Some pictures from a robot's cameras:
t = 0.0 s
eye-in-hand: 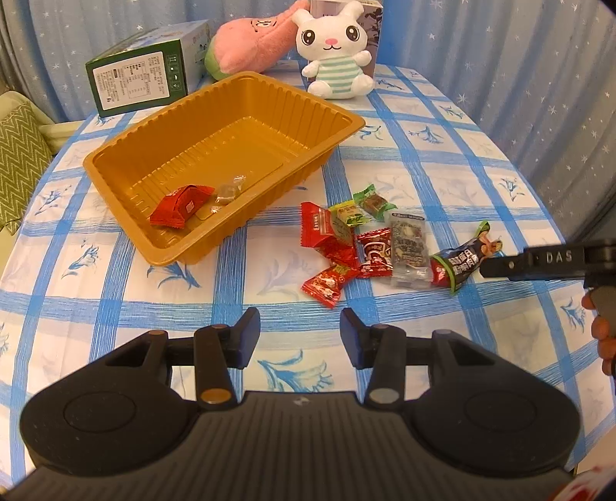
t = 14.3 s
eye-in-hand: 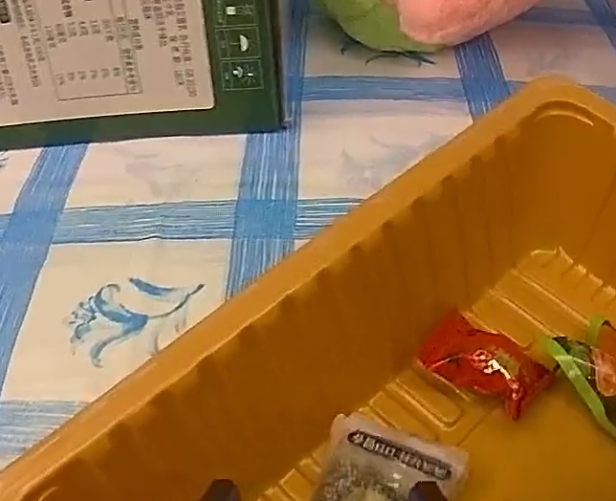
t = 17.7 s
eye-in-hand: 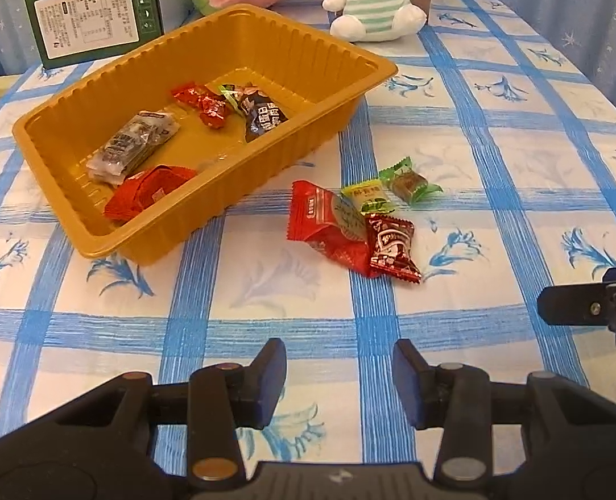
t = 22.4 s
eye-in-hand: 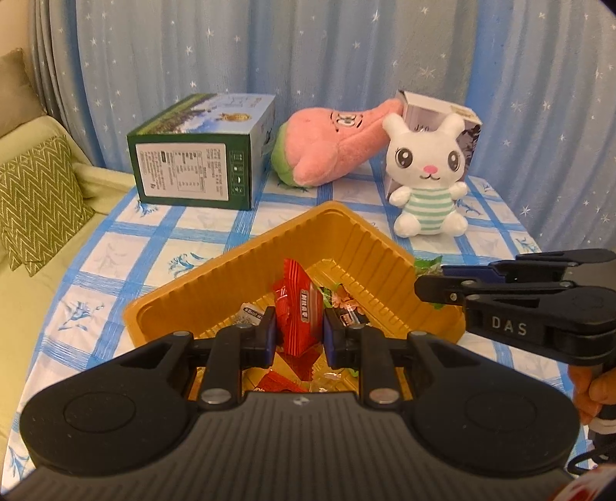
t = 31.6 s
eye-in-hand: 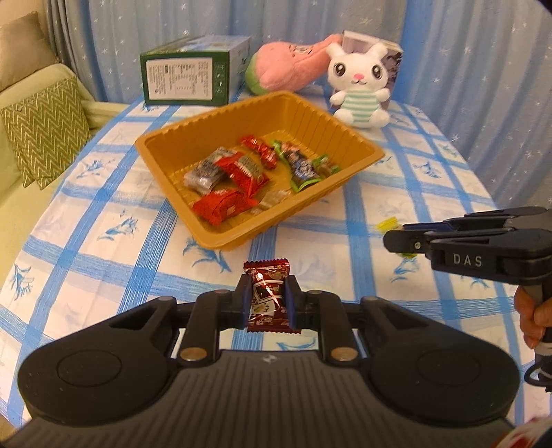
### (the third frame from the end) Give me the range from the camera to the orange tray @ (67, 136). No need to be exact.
Around 337 millimeters.

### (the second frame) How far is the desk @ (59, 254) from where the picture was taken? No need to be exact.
320 millimeters, roughly.

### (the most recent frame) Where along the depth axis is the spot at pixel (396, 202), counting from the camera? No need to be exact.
Around 355 millimeters.

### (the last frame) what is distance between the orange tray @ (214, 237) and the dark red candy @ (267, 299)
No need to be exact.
Roughly 87 millimeters in a straight line.

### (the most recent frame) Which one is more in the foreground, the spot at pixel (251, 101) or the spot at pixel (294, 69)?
Going with the spot at pixel (251, 101).

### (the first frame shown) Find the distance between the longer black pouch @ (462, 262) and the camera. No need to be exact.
It's roughly 255 millimeters from the lens.

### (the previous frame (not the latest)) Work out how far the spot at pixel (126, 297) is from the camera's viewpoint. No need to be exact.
301 millimeters from the camera.

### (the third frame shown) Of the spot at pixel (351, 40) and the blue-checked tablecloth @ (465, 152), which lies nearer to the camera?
The blue-checked tablecloth @ (465, 152) is closer to the camera.

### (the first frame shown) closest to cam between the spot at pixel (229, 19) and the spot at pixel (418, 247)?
The spot at pixel (418, 247) is nearer the lens.

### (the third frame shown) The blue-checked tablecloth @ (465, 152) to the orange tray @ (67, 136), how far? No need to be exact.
Just about 363 millimeters.

